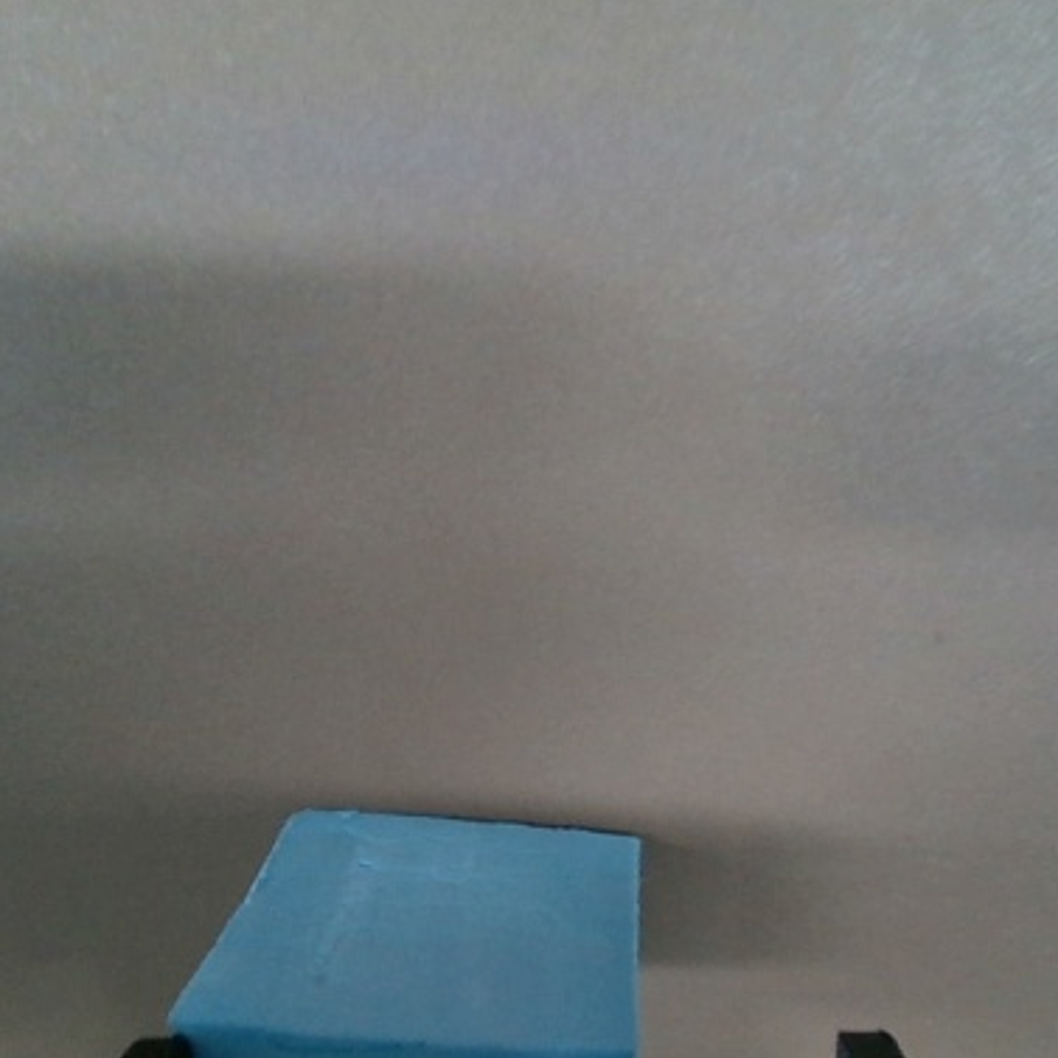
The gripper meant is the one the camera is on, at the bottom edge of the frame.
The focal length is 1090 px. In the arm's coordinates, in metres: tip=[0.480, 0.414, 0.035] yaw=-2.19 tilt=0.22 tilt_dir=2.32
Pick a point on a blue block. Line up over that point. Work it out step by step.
Blue block: at (425, 1053)
Spot straight below the gripper: (519, 1056)
Error right in the image ~ -0.010 m
Error up in the image ~ 0.015 m
Image right, in the arm's axes = (cos(yaw), sin(yaw)) = (cos(-2.19), sin(-2.19)) = (-0.580, -0.814)
Image up, in the arm's axes = (-sin(yaw), cos(yaw)) = (0.814, -0.580)
Move = error right * image right + error up * image up = -0.010 * (-0.580, -0.814) + 0.015 * (0.814, -0.580) = (0.018, -0.001) m
Goal = tip + move = (0.480, 0.414) + (0.018, -0.001) = (0.498, 0.413) m
Distance to move = sqrt(0.018**2 + (-0.001)**2) = 0.018 m
Lined up before the move (within 0.02 m)? 0.018 < 0.02, so yes
